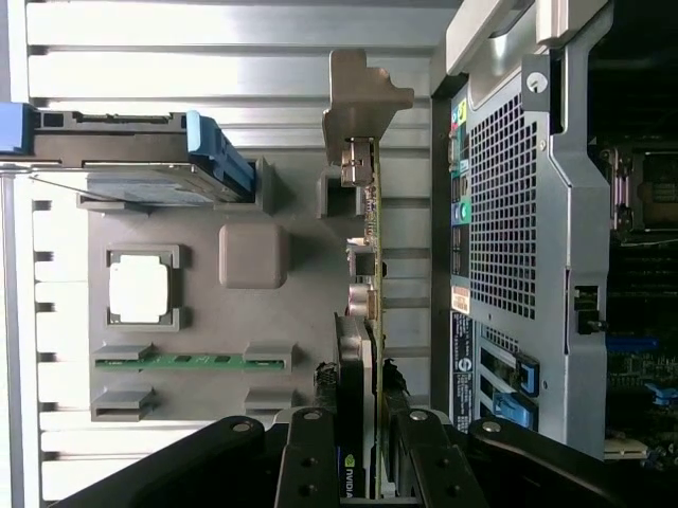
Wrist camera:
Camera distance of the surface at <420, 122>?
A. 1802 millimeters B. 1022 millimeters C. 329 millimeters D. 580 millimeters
C.
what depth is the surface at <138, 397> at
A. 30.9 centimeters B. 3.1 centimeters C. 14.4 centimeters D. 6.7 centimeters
A.
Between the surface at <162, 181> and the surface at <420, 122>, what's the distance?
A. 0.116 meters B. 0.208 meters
B.
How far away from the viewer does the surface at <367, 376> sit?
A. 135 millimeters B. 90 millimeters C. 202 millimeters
A.
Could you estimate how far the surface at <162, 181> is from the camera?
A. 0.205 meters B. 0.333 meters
A.
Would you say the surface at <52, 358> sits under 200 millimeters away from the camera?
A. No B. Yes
A.
